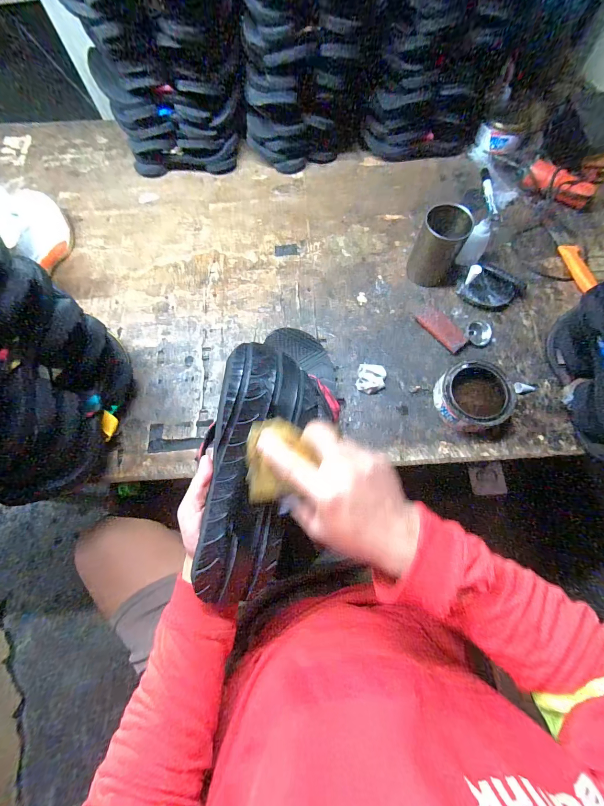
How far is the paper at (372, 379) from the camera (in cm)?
52.0
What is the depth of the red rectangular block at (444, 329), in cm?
55.2
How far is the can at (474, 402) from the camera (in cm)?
49.8
